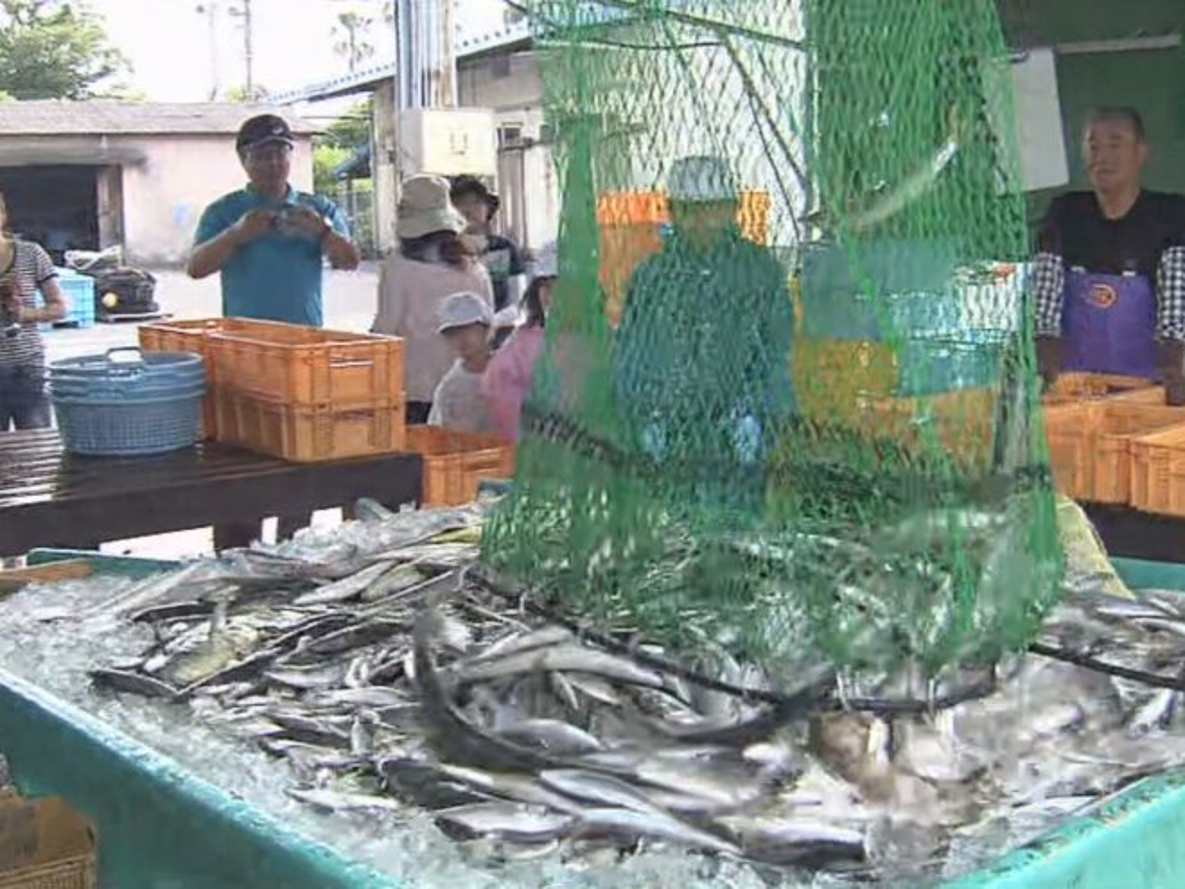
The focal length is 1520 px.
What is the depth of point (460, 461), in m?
5.316
